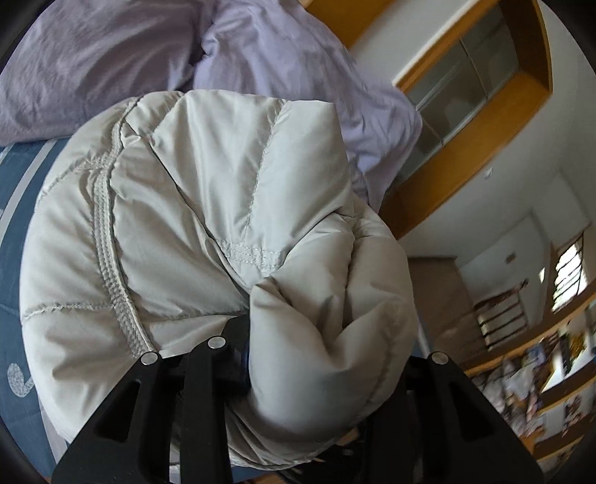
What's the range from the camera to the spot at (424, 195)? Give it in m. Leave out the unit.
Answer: 1.38
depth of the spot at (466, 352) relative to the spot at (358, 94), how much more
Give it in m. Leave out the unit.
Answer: 1.68
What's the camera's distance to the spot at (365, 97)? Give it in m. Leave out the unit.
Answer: 0.46
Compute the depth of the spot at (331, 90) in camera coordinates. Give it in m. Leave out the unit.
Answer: 0.40
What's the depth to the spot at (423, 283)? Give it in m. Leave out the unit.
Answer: 2.14
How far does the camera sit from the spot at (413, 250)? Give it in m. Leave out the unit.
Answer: 1.87
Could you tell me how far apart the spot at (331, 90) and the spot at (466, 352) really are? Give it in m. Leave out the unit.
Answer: 3.28
